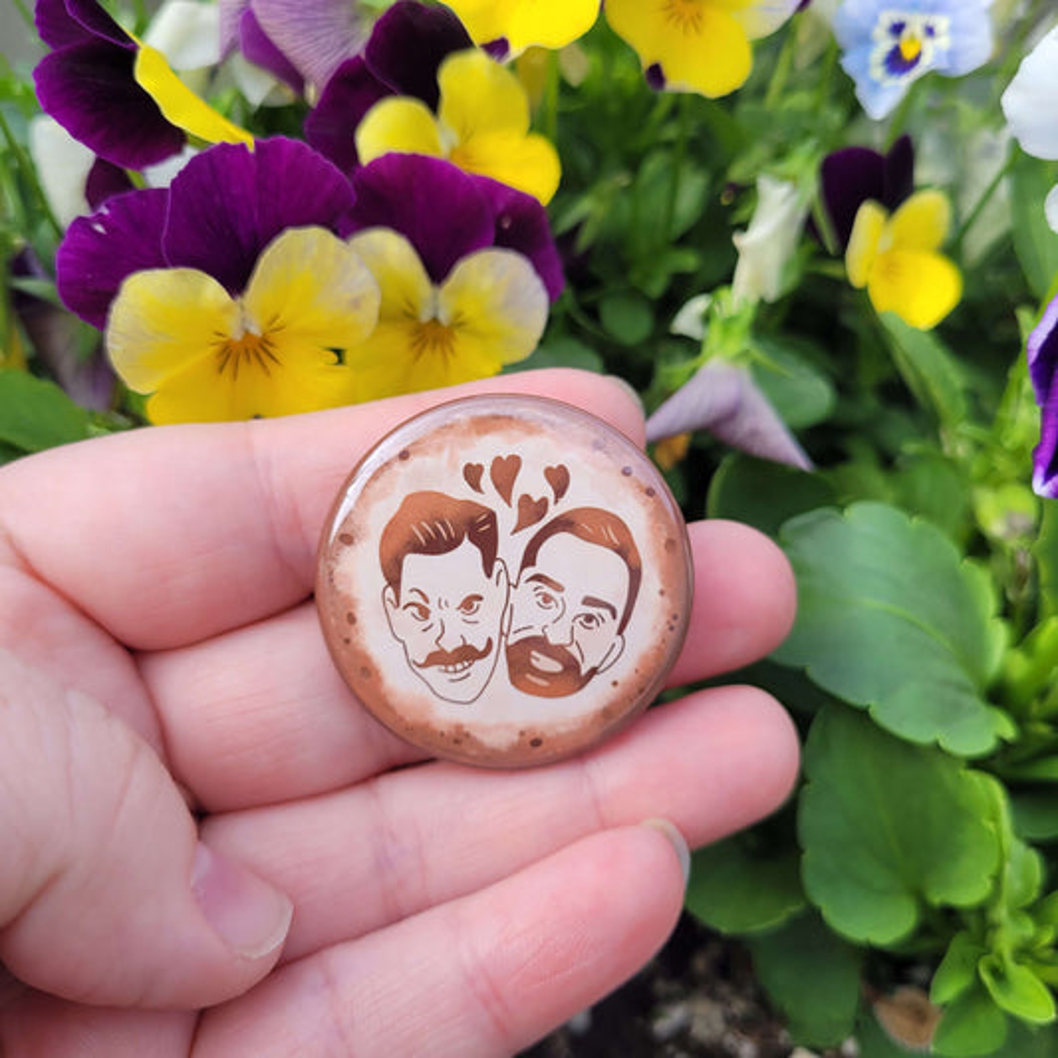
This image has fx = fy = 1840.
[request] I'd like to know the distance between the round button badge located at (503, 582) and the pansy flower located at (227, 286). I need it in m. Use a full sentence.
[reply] The straight-line distance between the round button badge located at (503, 582) and the pansy flower located at (227, 286) is 0.050 m.
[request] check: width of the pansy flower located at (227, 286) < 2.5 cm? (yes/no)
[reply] No
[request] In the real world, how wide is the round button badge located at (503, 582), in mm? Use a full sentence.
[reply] Side to side, the width of the round button badge located at (503, 582) is about 46 mm.
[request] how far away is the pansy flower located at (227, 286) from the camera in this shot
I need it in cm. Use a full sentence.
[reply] Relative to the camera, the pansy flower located at (227, 286) sits at a depth of 22.6 cm.
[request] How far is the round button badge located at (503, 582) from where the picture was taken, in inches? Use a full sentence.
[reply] Seen from the camera, the round button badge located at (503, 582) lies at a depth of 9.0 in.
